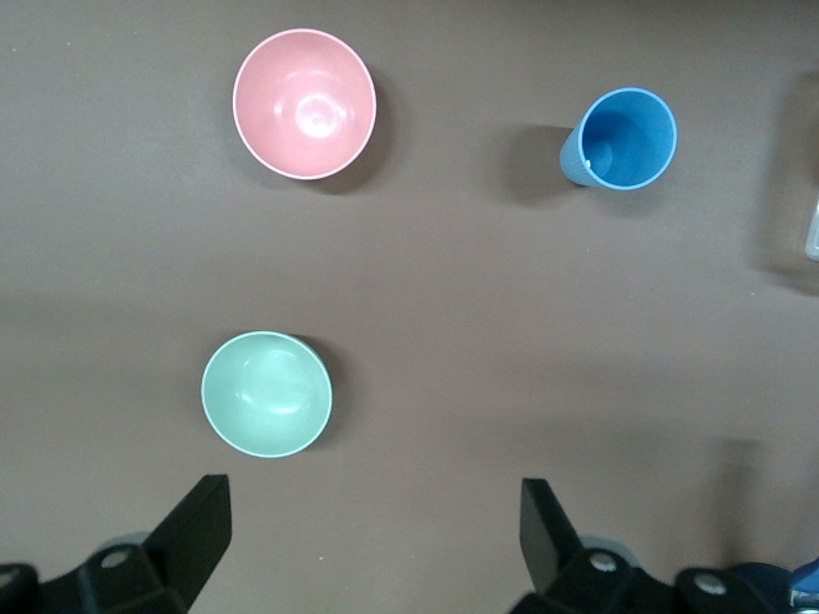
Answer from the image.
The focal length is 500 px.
Lining my fingers up with the pink bowl at (x=302, y=90) takes a sideways move of 9.7 cm left.
With respect to the fingers, the blue bowl at (x=265, y=383) is located on the left.
